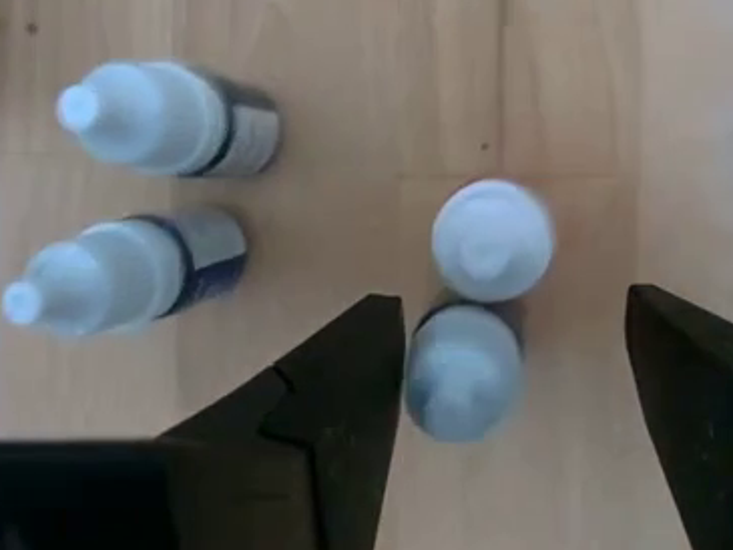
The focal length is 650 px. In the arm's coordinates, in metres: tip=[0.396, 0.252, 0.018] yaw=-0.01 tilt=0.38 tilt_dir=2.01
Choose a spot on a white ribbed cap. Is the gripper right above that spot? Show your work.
White ribbed cap: at (495, 231)
Going straight down, the gripper lands at: (517, 309)
Offset right in the image ≈ -0.001 m
Offset up in the image ≈ 0.015 m
Image right, in the arm's axes = (cos(yaw), sin(yaw)) = (cos(-0.01), sin(-0.01)) = (1.000, -0.010)
Image up, in the arm's axes = (-sin(yaw), cos(yaw)) = (0.010, 1.000)
Move = offset right × image right + offset up × image up = -0.001 × (1.000, -0.010) + 0.015 × (0.010, 1.000) = (-0.001, 0.015) m
New position = tip + move = (0.396, 0.252) + (-0.001, 0.015) = (0.395, 0.267) m
Length of the move = √((-0.001)² + 0.015²) = 0.015 m
Lined up (within 0.02 m)? 0.015 < 0.02, so yes
